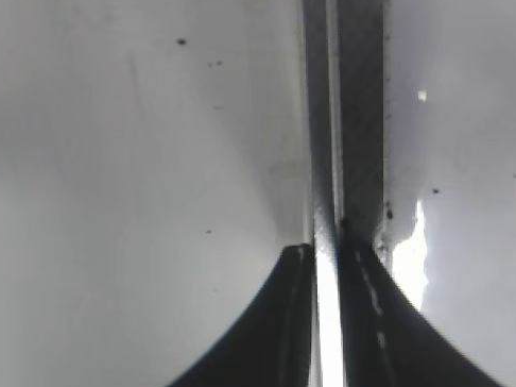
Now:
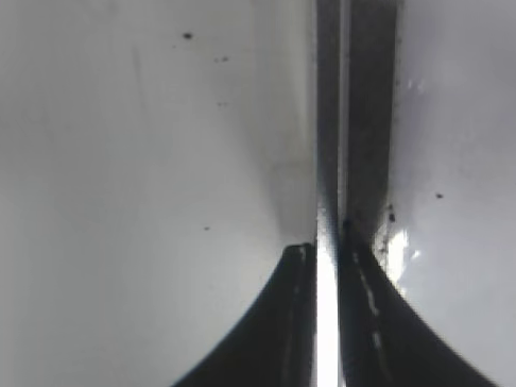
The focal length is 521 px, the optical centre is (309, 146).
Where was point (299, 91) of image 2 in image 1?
[296, 93]
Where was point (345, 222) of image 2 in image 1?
[343, 221]
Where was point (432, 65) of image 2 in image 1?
[425, 63]
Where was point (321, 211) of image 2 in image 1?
[317, 209]
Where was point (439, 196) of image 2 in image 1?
[435, 191]
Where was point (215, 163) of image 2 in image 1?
[217, 165]
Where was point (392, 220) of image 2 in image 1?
[390, 217]
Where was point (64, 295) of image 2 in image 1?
[77, 296]
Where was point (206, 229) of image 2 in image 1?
[211, 230]
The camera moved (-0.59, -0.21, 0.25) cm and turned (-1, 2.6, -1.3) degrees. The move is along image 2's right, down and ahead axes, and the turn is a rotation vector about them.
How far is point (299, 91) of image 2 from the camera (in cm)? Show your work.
In image 1: (296, 93)
Lens distortion: small
With the camera's turn undone = (296, 93) rotated by (1, -2.6, 1.3) degrees = (274, 83)
Parallax in x = 274 - 299 = -25 px
Pixels from centre = 274 - 309 = -35 px
Depth = (focal length × move right - pixels from centre × move ahead) / parallax = (521 × (-0.59) - (-35) × 0.25) / (-25) = (-307.39 - (-8.75)) / (-25) = -298.64 / (-25) = 11.9 cm
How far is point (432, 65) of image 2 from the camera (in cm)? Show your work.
In image 1: (425, 63)
Lens distortion: small
With the camera's turn undone = (425, 63) rotated by (1, -2.6, 1.3) degrees = (403, 57)
Parallax in x = 403 - 432 = -29 px
Pixels from centre = 403 - 309 = 94 px
Depth = (focal length × move right - pixels from centre × move ahead) / parallax = (521 × (-0.59) - 94 × 0.25) / (-29) = (-307.39 - 23.5) / (-29) = -330.89 / (-29) = 11.4 cm
